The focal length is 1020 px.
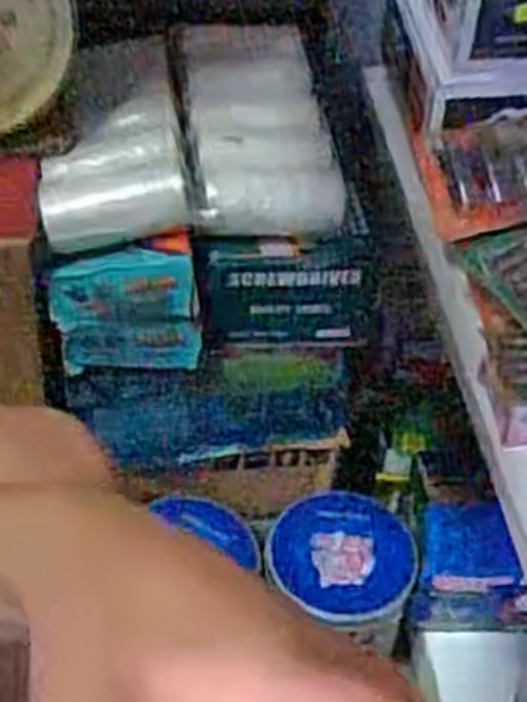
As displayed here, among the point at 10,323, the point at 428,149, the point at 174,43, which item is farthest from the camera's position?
the point at 174,43

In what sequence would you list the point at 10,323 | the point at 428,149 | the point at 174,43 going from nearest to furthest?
the point at 10,323 → the point at 428,149 → the point at 174,43

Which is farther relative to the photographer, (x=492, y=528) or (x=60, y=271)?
(x=492, y=528)

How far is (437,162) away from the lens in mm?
696

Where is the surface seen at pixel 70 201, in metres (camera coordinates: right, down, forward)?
(-0.121, -0.093, 0.640)

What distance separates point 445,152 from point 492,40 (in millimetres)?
82

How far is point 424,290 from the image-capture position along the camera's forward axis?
68.6 cm

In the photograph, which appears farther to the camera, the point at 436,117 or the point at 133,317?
the point at 436,117

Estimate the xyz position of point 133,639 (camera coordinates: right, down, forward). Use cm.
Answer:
(-2.8, 6.3, 21.9)

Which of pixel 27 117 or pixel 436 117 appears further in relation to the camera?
pixel 436 117

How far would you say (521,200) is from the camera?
67.8 centimetres

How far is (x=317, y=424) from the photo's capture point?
76.5 cm

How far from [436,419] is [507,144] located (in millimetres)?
208

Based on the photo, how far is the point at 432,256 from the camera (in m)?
0.680

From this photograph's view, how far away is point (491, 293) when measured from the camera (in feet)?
2.083

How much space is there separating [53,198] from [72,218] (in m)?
0.018

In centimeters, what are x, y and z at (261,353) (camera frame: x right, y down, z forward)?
(-0.1, 0.2, 71.8)

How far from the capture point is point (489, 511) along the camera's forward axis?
2.474 ft

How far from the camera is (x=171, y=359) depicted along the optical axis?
2.241ft

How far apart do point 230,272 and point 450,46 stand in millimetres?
221

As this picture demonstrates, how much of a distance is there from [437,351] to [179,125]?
0.240 metres

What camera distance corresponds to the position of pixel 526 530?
620 millimetres

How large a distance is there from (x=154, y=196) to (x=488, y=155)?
23.0 cm
